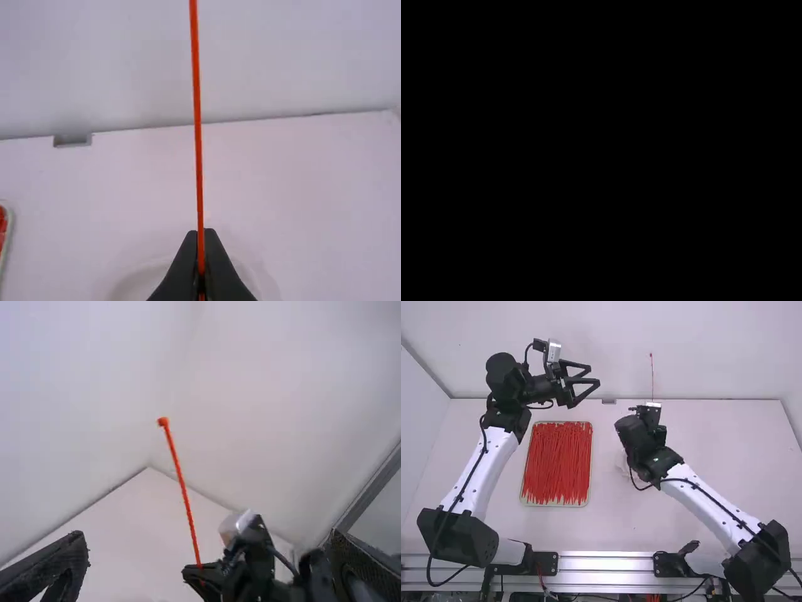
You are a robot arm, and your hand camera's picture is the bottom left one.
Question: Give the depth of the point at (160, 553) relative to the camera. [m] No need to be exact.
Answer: 0.68 meters.

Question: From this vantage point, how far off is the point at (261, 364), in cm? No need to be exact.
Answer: 84 centimeters.

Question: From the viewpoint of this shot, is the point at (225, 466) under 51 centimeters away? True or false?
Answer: False.

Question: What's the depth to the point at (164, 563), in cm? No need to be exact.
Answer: 66 centimeters.

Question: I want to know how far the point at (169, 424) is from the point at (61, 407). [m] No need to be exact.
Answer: 0.55 meters.

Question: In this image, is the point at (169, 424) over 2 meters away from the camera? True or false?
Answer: False.

